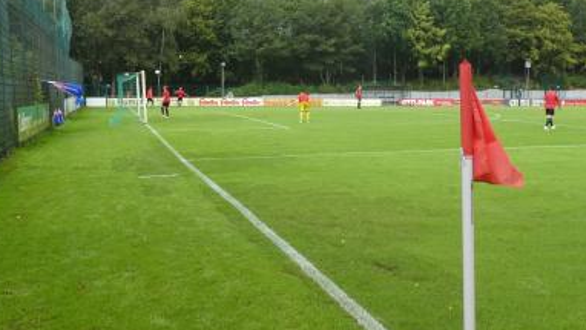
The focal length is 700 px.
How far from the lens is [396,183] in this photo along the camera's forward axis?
11833 millimetres

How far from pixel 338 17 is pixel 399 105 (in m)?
19.9

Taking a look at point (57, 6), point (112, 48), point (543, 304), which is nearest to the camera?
point (543, 304)

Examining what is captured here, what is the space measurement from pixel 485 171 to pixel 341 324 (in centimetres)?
190

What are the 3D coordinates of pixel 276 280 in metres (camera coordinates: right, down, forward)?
(-0.13, 0.97, 5.91)

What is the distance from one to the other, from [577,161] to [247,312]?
11817 millimetres

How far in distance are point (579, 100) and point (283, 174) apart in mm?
66826

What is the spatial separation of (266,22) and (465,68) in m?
75.8

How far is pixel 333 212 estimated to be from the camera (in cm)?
909

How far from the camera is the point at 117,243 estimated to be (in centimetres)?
739

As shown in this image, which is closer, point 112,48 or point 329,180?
point 329,180

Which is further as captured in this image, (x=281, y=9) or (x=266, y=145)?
(x=281, y=9)

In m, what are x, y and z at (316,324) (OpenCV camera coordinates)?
(0.16, 1.10, 4.79)

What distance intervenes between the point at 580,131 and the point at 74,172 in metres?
18.2

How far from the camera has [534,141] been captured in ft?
66.5

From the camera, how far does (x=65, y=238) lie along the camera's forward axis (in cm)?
767

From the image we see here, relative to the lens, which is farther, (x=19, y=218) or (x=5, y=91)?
(x=5, y=91)

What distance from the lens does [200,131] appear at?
83.6 feet

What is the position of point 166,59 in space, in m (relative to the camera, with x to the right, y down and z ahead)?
(-13.39, -11.22, 74.23)

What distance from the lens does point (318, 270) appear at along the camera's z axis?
20.4 ft

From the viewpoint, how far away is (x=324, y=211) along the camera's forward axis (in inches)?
362

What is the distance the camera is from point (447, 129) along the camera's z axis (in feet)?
85.4

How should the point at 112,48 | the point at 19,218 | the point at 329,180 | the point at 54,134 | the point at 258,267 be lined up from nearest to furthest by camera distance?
the point at 258,267, the point at 19,218, the point at 329,180, the point at 54,134, the point at 112,48
